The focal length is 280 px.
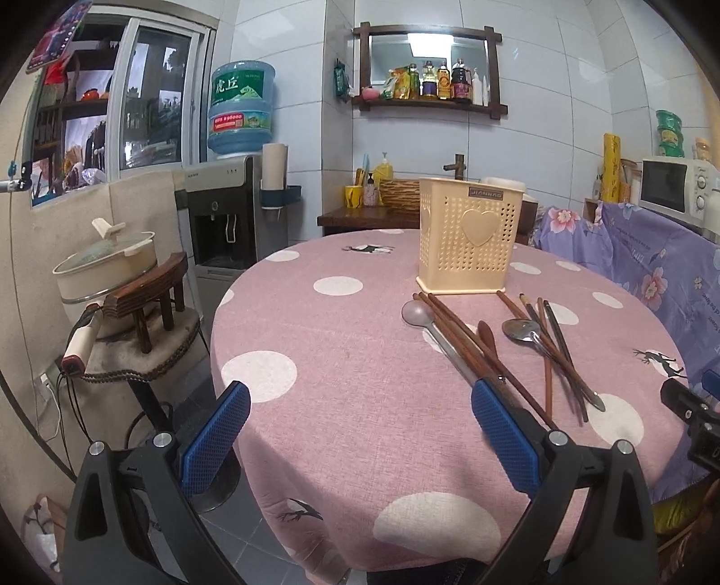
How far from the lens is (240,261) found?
95.0cm

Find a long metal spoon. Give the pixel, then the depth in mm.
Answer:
(419, 313), 294 mm

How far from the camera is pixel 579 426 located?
0.149 meters

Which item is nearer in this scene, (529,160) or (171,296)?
(171,296)

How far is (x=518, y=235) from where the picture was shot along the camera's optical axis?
83.6 cm

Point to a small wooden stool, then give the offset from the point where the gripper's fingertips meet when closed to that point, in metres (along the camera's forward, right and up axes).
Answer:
(150, 293), offset (0.240, -0.358, 0.050)

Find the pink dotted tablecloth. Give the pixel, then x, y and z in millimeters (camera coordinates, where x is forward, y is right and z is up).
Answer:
(351,360), at (242, -9, -51)

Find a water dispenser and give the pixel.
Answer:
(230,211)

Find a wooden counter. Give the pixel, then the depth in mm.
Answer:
[368,216], 1007 mm

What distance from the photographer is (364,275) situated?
0.435 m

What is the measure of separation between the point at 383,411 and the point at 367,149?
138.2cm

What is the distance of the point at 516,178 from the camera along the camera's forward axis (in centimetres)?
112.9

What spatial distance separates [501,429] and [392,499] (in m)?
0.084

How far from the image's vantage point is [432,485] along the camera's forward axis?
130 millimetres

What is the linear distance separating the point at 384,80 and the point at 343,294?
4.436ft

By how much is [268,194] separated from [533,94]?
54.11 inches

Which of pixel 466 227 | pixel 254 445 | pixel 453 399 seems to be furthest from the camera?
pixel 466 227

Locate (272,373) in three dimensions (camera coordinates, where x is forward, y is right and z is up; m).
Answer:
(0.222, -0.075, -0.060)

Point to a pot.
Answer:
(107, 265)

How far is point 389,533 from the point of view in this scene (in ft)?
0.358

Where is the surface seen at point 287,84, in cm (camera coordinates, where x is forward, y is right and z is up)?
(84.8, -30.2, 89.6)

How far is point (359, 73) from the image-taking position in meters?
1.066

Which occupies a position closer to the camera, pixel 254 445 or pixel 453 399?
pixel 254 445
